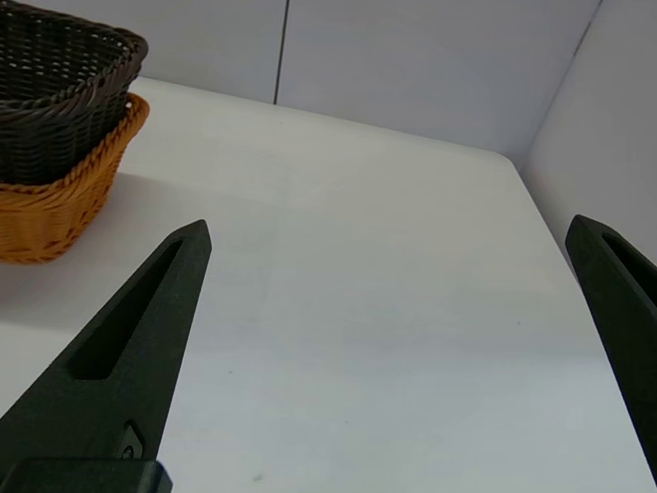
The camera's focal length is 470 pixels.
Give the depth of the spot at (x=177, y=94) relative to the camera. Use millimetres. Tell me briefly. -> Along the camera's viewing axis, the spot at (x=177, y=94) is 679 mm out.
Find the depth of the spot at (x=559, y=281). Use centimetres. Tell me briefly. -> The spot at (x=559, y=281) is at a depth of 46 cm.
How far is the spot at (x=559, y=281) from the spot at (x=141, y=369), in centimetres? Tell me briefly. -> The spot at (x=559, y=281) and the spot at (x=141, y=369) sit about 46 cm from each other.
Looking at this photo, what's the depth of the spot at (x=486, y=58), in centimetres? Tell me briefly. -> The spot at (x=486, y=58) lies at roughly 62 cm from the camera.
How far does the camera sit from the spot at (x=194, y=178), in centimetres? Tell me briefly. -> From the viewpoint of this photo, the spot at (x=194, y=178) is 50 cm away.
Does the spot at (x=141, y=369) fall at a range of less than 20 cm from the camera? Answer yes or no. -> Yes
